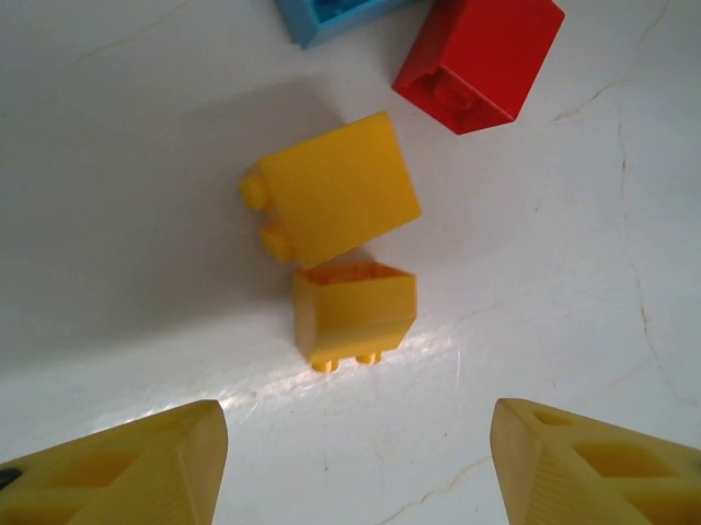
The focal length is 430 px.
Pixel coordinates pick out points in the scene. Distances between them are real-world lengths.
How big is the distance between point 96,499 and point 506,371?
0.163 m

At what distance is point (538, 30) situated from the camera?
0.428ft

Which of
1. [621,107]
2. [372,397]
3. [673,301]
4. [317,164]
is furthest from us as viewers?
[673,301]

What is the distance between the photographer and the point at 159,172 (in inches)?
5.08

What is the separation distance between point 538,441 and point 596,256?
148 mm

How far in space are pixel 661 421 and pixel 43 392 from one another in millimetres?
276

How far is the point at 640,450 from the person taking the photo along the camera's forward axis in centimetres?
6.8

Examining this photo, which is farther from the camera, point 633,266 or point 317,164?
point 633,266

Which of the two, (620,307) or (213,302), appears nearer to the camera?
(213,302)

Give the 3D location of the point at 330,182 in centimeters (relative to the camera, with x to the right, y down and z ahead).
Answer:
(-0.6, -2.1, 11.5)

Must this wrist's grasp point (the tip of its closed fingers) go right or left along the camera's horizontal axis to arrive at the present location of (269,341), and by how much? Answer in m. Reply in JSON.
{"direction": "left", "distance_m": 0.029}

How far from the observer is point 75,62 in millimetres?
118

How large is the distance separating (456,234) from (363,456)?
0.306ft

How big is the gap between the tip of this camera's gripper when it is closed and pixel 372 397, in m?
0.073

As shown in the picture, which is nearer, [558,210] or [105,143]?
[105,143]

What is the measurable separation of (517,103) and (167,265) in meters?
0.119

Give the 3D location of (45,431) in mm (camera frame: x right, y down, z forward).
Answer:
(-92, 51, 128)

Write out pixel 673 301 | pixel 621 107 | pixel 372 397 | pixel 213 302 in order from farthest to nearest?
pixel 673 301, pixel 621 107, pixel 372 397, pixel 213 302

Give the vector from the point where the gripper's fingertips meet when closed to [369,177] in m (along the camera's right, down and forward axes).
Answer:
(0.004, -0.058, 0.025)

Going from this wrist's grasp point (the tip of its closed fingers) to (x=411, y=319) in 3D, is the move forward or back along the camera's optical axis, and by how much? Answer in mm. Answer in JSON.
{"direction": "forward", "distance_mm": 37}

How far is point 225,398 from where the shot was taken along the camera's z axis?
145 millimetres

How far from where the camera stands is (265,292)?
145 millimetres

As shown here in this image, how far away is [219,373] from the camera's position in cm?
14.3

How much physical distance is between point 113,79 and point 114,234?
44 millimetres

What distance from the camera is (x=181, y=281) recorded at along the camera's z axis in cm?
13.5

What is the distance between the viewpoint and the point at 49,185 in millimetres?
120

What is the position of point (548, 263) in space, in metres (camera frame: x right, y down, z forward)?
(0.084, 0.000, 0.184)
